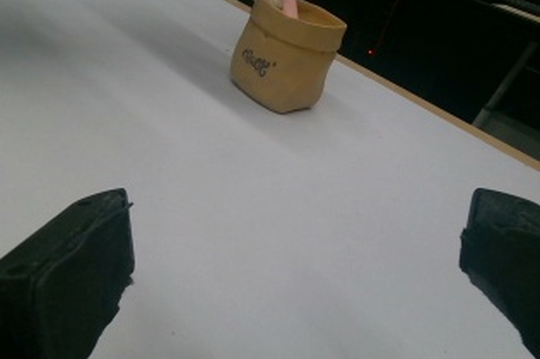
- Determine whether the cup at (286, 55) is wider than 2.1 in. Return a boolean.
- True
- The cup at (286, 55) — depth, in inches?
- 11 in.
